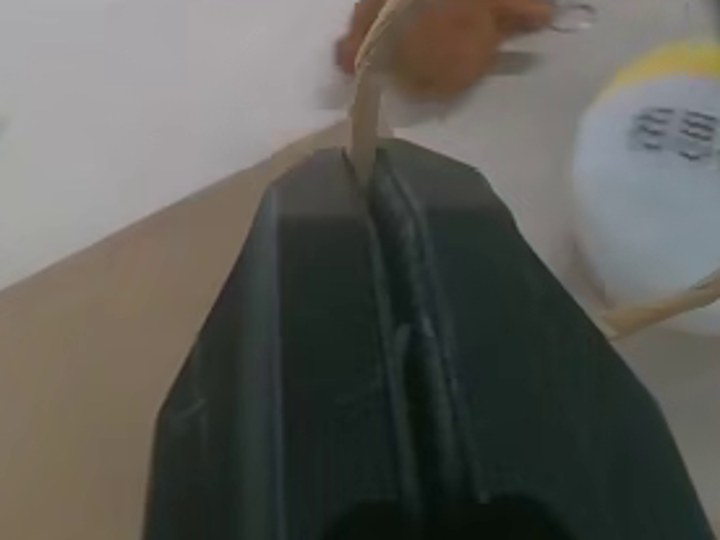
[INFO] measured depth of the egg toy at pixel <708, 186>: 0.256 m
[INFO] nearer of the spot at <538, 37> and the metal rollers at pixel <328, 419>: metal rollers not found
[INFO] distance camera to the spot at <718, 150>: 0.259 m
